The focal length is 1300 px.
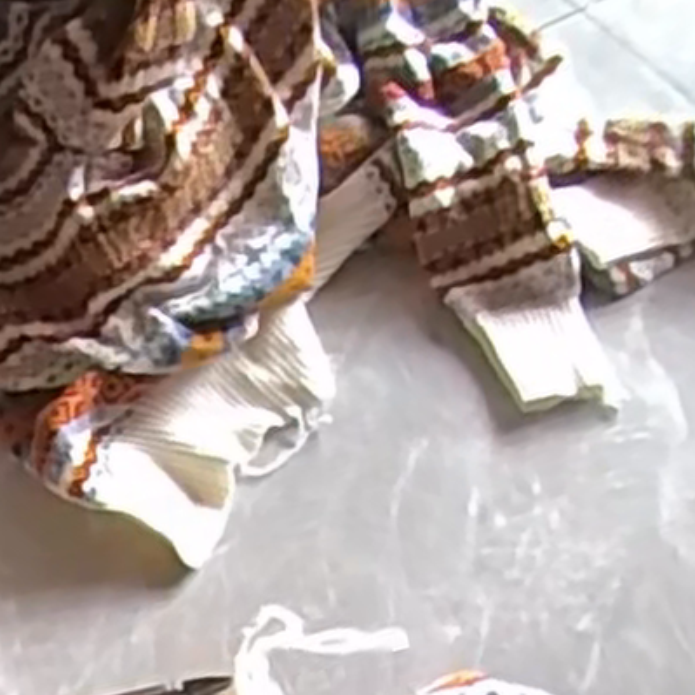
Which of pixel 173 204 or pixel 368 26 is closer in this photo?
pixel 173 204

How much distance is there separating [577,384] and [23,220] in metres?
0.371

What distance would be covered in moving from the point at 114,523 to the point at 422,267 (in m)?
0.282

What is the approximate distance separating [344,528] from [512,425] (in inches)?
5.18

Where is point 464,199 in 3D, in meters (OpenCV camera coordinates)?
(0.077, -0.098, 0.911)

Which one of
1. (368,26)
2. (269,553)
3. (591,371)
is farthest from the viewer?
(368,26)

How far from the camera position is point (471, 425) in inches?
33.31

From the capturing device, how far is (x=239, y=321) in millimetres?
836

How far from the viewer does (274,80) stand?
2.908 feet

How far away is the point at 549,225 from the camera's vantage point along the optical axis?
90.0 cm

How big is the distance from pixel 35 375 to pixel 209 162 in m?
0.175

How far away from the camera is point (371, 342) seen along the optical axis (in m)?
0.888

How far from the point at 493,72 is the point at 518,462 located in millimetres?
290

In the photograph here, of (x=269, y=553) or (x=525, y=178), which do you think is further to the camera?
(x=525, y=178)

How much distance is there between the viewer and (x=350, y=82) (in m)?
0.932

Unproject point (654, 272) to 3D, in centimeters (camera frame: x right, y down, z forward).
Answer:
(20.4, -4.8, 92.2)

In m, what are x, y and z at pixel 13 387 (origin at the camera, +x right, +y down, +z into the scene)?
(-0.216, 0.025, 0.827)

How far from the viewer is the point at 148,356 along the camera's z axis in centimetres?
81.2

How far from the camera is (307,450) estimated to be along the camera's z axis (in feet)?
2.745

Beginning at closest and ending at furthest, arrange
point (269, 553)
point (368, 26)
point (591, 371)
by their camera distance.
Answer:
1. point (269, 553)
2. point (591, 371)
3. point (368, 26)

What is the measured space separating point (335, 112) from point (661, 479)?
12.86 inches

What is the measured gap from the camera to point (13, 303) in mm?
837
